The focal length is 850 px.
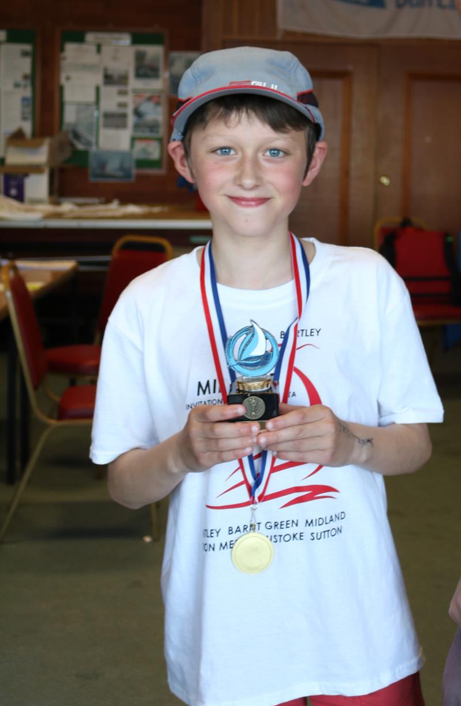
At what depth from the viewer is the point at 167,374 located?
115 cm

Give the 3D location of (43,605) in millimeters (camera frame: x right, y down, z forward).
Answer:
(-547, 740, 2494)

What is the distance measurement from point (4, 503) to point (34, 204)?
10.8 ft

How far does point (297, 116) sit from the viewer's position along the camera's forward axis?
110 cm

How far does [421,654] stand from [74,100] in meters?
6.45

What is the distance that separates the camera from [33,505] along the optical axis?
3.29 metres

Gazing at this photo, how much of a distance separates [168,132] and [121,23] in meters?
0.93

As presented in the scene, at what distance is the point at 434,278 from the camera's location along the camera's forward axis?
219 inches

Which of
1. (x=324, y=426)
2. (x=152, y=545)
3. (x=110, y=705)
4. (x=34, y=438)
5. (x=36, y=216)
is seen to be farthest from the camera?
(x=36, y=216)

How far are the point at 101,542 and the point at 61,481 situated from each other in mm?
668

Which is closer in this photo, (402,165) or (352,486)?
(352,486)

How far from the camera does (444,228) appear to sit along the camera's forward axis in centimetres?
670

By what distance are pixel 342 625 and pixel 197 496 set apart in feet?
0.81

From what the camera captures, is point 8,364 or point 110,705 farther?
point 8,364

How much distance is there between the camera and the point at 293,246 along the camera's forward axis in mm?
1172

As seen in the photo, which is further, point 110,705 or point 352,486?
point 110,705

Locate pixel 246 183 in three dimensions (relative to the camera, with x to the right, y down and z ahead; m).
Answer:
(0.02, -0.21, 1.06)

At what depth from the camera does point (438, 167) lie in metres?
6.62

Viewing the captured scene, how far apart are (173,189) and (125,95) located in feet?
2.80

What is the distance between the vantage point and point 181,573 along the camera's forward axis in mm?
1122

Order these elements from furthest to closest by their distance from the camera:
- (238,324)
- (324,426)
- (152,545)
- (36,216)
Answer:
(36,216) > (152,545) > (238,324) > (324,426)

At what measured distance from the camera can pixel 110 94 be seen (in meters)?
6.97

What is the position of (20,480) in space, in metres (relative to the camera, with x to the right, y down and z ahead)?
(-0.87, 0.53, 3.54)
